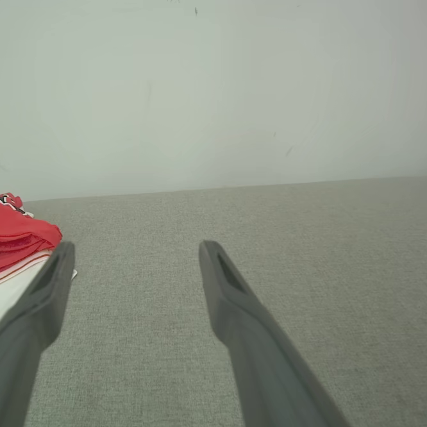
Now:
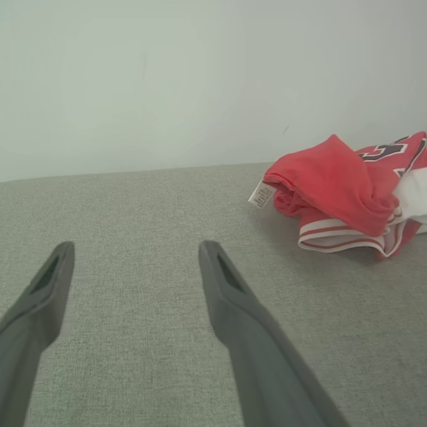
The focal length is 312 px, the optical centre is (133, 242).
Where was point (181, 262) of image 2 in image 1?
[177, 288]
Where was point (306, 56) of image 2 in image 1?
[307, 80]
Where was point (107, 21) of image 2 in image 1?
[111, 50]
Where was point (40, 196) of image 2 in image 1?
[43, 219]
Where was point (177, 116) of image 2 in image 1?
[180, 139]
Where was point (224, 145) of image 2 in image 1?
[227, 168]
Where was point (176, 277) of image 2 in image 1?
[172, 304]
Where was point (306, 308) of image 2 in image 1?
[303, 339]
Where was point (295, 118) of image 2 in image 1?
[298, 140]
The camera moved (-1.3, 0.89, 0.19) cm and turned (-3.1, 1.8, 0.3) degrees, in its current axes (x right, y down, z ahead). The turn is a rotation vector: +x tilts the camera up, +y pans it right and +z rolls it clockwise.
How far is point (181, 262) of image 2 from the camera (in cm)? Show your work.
In image 1: (177, 288)
Lens distortion: small
Corrected for the turn = (177, 288) rotated by (3.1, -1.8, -0.3) degrees = (167, 271)
Shift in x = 167 − 181 = -14 px
Pixels from centre = 167 − 133 = 34 px
Depth = (focal length × move right − pixels from centre × move ahead) / shift = (312 × (-1.3) − 34 × 0.19) / (-14) = (-405.6 − 6.46) / (-14) = -412.06 / (-14) = 29.4 cm
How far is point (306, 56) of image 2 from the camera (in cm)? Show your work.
In image 1: (307, 80)
Lens distortion: too large to triangulate
Depth by eye ≈ 53.5 cm
